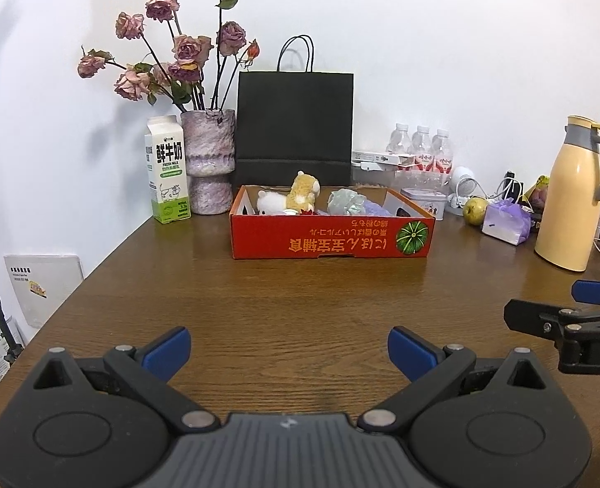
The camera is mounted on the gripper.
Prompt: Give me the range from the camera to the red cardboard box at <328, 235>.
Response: 45.8 centimeters

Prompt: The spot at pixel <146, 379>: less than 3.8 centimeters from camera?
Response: no

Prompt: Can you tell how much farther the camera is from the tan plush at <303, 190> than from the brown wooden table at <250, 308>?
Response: 25.6 centimeters

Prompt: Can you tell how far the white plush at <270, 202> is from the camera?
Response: 60.8 centimeters

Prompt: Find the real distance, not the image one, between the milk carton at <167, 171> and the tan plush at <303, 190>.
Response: 28.7 centimeters

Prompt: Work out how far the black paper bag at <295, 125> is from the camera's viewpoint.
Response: 62.7 centimeters

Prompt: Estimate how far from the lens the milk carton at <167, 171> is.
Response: 59.2 centimeters

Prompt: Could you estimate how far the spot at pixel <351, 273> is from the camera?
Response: 43.4 centimeters

